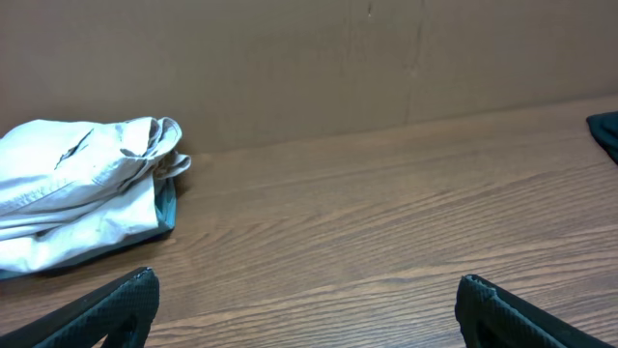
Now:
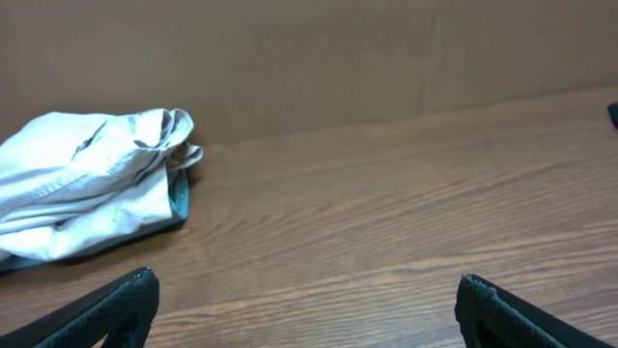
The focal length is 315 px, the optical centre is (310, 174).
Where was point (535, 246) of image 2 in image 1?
[519, 254]
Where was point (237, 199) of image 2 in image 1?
[225, 208]
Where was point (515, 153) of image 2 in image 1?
[499, 163]
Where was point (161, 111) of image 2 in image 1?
[149, 120]
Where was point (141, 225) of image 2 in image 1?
[126, 235]
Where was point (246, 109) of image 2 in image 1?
[236, 118]
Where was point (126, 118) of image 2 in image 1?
[113, 126]
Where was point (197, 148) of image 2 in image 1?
[185, 157]
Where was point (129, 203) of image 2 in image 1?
[115, 212]
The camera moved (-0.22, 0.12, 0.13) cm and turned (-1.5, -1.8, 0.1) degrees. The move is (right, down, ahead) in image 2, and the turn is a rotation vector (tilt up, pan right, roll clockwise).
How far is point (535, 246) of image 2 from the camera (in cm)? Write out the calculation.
Match in image 1: (519, 254)
Lens distortion: small
With the camera's turn undone = (519, 254) rotated by (1.5, 1.8, -0.1) degrees = (532, 247)
Shift in x = 532 - 535 = -3 px, too small to triangulate
Estimated depth: about 32.2 cm
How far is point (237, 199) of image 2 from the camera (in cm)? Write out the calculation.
Match in image 1: (225, 208)
Lens distortion: small
With the camera's turn undone = (225, 208) rotated by (1.5, 1.8, -0.1) degrees = (236, 200)
Shift in x = 236 - 237 = -1 px, too small to triangulate
Estimated depth: about 44.2 cm
